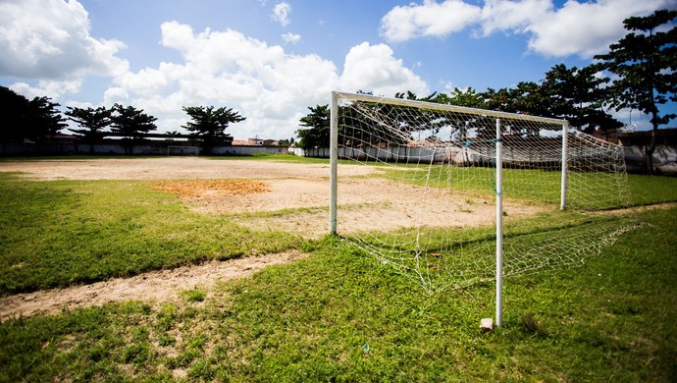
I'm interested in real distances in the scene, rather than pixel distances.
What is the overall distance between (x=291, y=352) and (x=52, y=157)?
1705 inches

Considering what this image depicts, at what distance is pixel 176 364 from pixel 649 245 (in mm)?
7331

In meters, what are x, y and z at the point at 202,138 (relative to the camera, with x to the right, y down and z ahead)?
(-24.00, -9.27, 51.38)

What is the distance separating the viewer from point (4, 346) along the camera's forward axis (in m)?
2.51

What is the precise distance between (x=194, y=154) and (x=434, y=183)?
159 feet

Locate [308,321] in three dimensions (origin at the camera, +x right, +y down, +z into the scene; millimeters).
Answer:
(-306, 1327, 2971)

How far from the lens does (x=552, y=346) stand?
8.56 feet

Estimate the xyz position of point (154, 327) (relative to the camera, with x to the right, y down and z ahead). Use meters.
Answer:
(-1.80, 1.33, 2.85)

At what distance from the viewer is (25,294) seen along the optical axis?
343 centimetres

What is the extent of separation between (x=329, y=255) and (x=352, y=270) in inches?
25.0

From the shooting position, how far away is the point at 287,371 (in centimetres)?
229

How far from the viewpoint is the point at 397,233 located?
243 inches

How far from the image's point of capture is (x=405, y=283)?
12.7ft

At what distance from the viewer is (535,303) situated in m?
3.29

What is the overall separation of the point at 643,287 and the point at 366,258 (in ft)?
11.4

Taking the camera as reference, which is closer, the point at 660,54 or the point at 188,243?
the point at 188,243

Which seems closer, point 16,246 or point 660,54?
point 16,246

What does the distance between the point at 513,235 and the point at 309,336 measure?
511 cm

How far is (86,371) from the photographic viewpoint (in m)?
2.26

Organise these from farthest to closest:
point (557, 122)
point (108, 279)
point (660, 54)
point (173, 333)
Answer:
point (660, 54), point (557, 122), point (108, 279), point (173, 333)

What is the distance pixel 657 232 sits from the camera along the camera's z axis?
233 inches

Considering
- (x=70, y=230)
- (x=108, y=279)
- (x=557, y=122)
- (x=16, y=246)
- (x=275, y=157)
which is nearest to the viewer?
(x=108, y=279)

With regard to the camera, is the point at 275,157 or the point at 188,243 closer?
the point at 188,243
